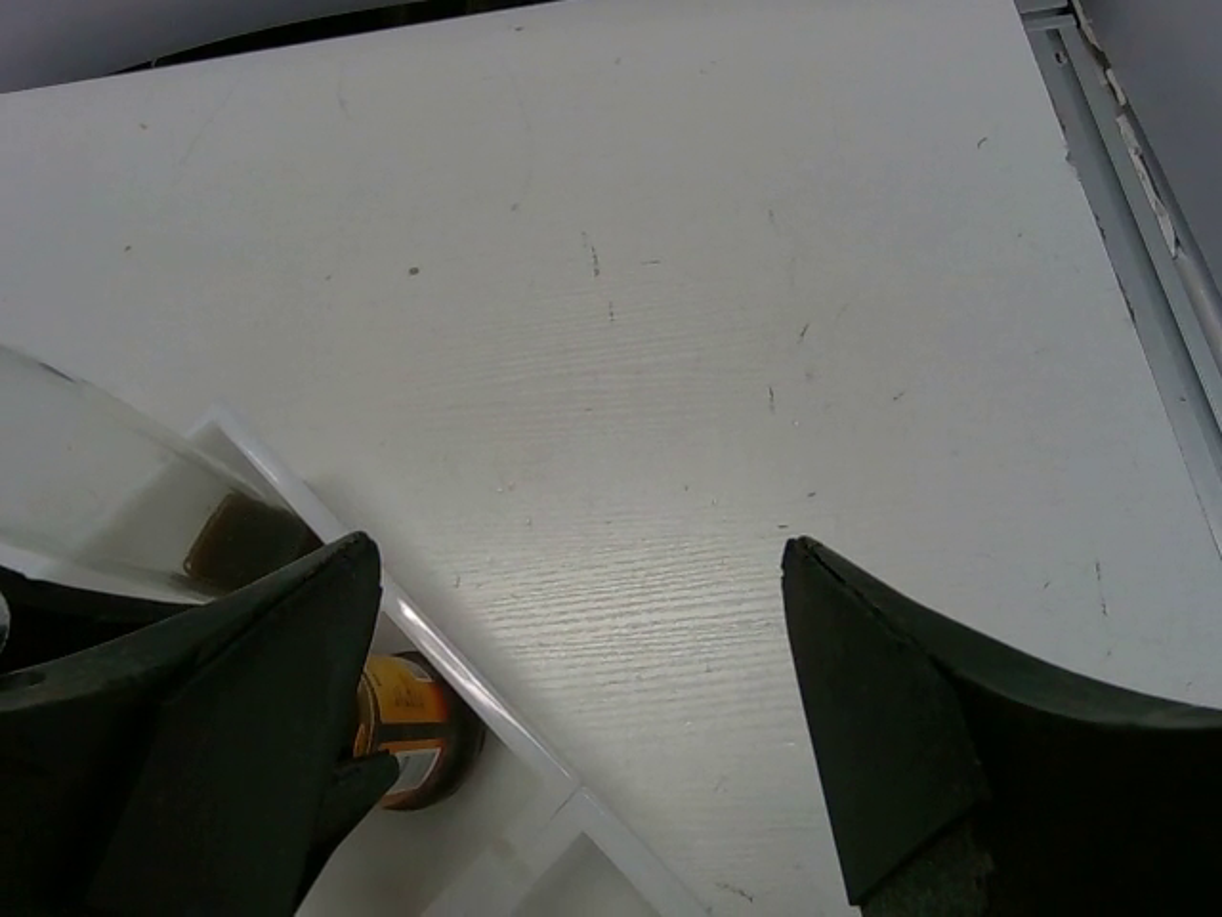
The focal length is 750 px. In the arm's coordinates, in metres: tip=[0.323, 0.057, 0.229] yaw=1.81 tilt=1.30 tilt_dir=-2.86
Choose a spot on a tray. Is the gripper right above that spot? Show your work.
Tray: pixel (487, 717)
Going straight down, the gripper lands at: (669, 692)
Error right in the image ~ -0.062 m
Error up in the image ~ -0.018 m
Image right, in the arm's axes = (cos(yaw), sin(yaw)) = (cos(1.81), sin(1.81)) = (-0.237, 0.972)
Image up, in the arm's axes = (-sin(yaw), cos(yaw)) = (-0.972, -0.237)
Move = error right * image right + error up * image up = -0.062 * (-0.237, 0.972) + (-0.018) * (-0.972, -0.237) = (0.032, -0.056) m
New position = tip + move = (0.323, 0.057) + (0.032, -0.056) = (0.355, 0.001) m
Length of the move = sqrt(0.032**2 + (-0.056)**2) = 0.064 m
Lined up (within 0.02 m)? 0.064 >= 0.02, so no
